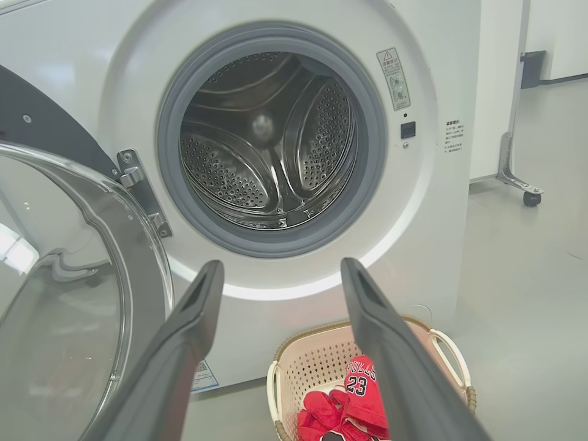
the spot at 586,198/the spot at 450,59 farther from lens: the spot at 586,198
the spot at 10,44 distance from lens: 29 cm
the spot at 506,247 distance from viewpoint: 87 cm
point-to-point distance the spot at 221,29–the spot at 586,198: 128 cm
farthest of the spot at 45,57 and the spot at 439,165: the spot at 439,165
